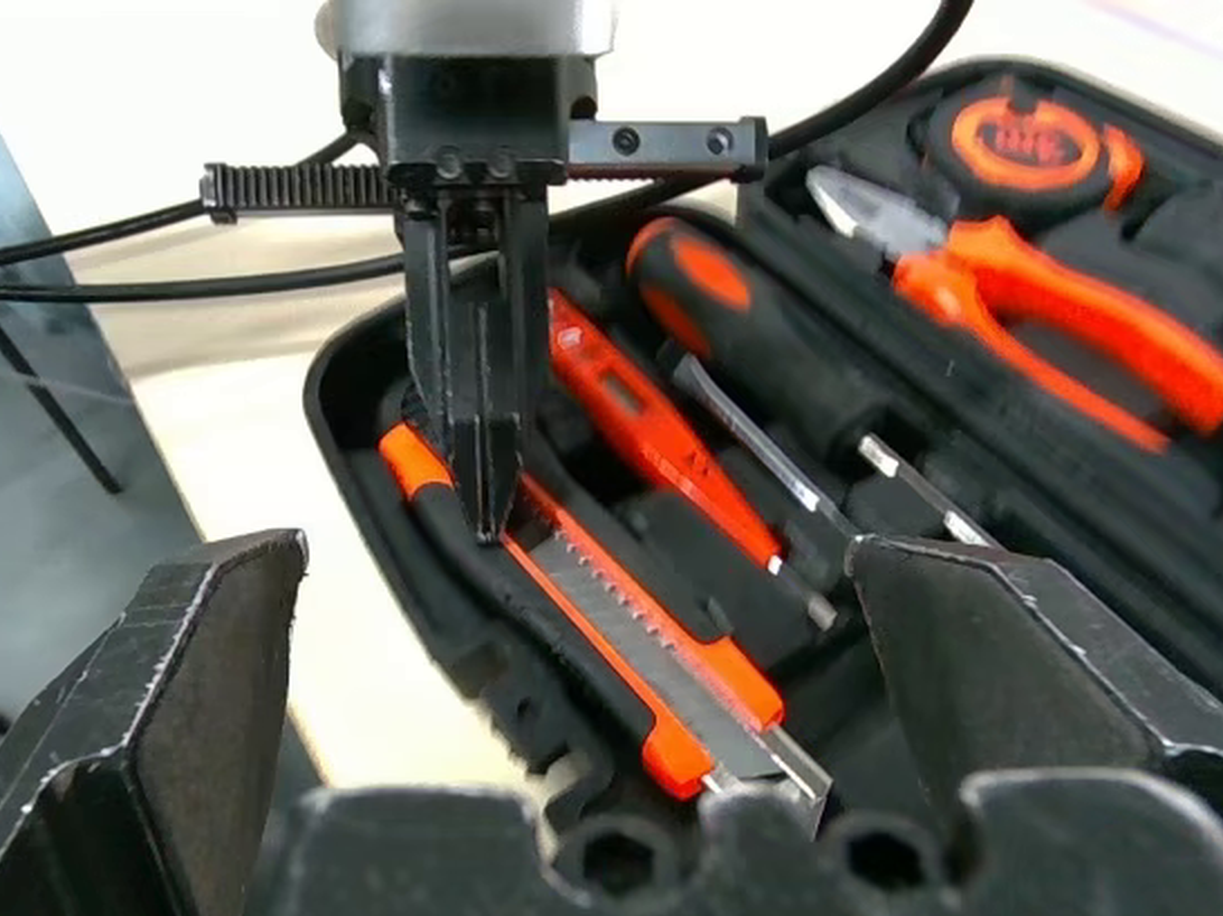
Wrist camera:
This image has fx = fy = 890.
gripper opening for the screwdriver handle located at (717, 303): 3.1 cm
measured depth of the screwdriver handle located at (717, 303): 24.2 cm
